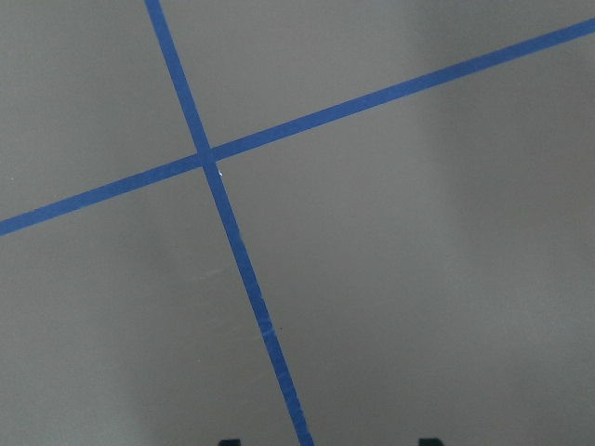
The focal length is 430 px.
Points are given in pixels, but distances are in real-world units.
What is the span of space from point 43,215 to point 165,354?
138 mm

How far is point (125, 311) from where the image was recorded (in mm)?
323

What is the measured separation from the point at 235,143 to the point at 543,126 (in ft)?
0.757

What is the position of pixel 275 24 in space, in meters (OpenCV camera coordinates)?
(-0.016, -0.147, 0.317)

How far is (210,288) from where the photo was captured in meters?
0.323

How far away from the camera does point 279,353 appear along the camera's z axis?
1.070 feet

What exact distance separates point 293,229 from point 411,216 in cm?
8.9

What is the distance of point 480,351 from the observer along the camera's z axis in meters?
0.328

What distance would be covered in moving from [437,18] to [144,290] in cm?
29.7

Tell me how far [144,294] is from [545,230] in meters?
0.305

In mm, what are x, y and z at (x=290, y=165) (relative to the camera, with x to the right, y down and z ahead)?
(-5, -44, 321)

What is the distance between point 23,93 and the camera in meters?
0.316

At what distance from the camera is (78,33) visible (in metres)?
0.315

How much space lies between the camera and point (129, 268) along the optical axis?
322mm

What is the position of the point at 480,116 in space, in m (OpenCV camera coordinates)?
(0.136, -0.081, 0.322)

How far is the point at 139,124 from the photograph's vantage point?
318 mm

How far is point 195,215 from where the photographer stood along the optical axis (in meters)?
0.321

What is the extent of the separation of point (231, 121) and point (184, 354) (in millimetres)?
178
